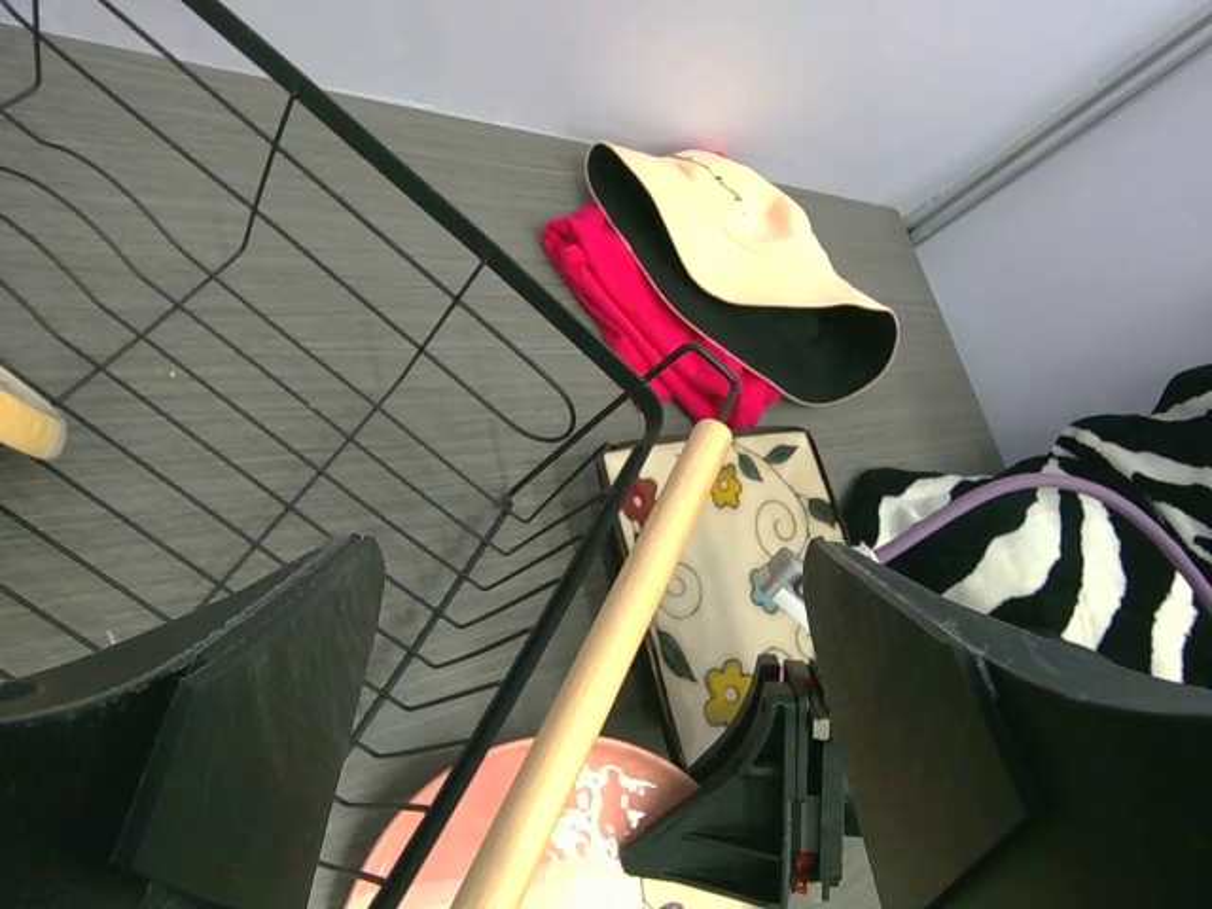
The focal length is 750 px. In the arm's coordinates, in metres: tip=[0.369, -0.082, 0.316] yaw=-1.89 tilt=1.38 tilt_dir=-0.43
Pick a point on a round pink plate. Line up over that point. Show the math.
Round pink plate: pixel (625, 784)
Going straight down, the gripper lands at: (306, 723)
Gap right in the picture: about 0.145 m
Gap up in the picture: about -0.028 m
Picture right, in the arm's axes = (cos(yaw), sin(yaw)) = (cos(-1.89), sin(-1.89)) = (-0.314, -0.949)
Picture up, in the arm's axes = (-sin(yaw), cos(yaw)) = (0.949, -0.314)
Move = gap right * picture right + gap up * picture up = 0.145 * (-0.314, -0.949) + (-0.028) * (0.949, -0.314) = (-0.072, -0.129) m
Goal = tip + move = (0.369, -0.082) + (-0.072, -0.129) = (0.297, -0.211) m
Distance to move = sqrt((-0.072)^2 + (-0.129)^2) = 0.148 m
Lined up before the move (within 0.02 m)? 0.148 >= 0.02, so no
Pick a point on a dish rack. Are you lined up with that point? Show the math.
Dish rack: pixel (213, 303)
Going straight down, the gripper lands at: (306, 723)
Gap right in the picture: about -0.094 m
Gap up in the picture: about 0.226 m
Picture right, in the arm's axes = (cos(yaw), sin(yaw)) = (cos(-1.89), sin(-1.89)) = (-0.314, -0.949)
Picture up, in the arm's axes = (-sin(yaw), cos(yaw)) = (0.949, -0.314)
Move = gap right * picture right + gap up * picture up = -0.094 * (-0.314, -0.949) + 0.226 * (0.949, -0.314) = (0.244, 0.018) m
Goal = tip + move = (0.369, -0.082) + (0.244, 0.018) = (0.613, -0.064) m
Distance to move = sqrt(0.244^2 + 0.018^2) = 0.245 m
Lined up (within 0.02 m)? 0.245 >= 0.02, so no
